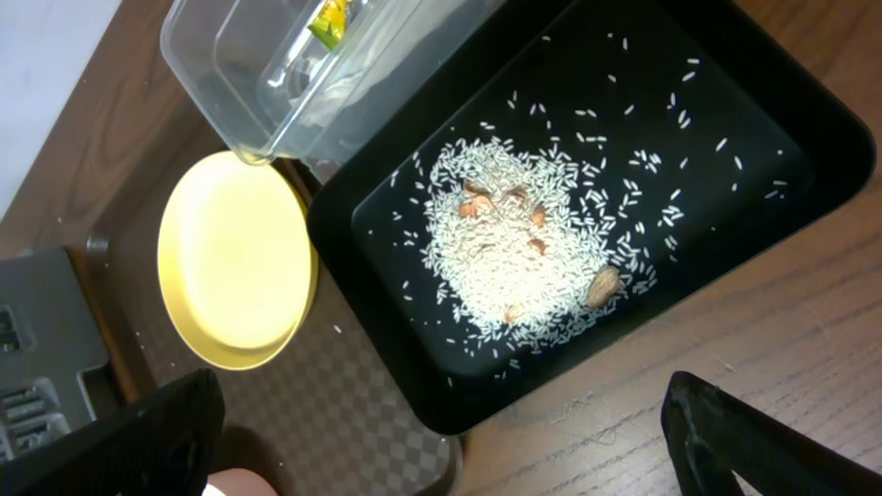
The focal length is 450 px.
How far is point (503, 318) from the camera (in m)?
0.30
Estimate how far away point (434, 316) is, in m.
0.32
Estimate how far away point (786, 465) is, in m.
0.06
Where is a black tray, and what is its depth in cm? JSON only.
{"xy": [758, 104], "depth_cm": 23.5}
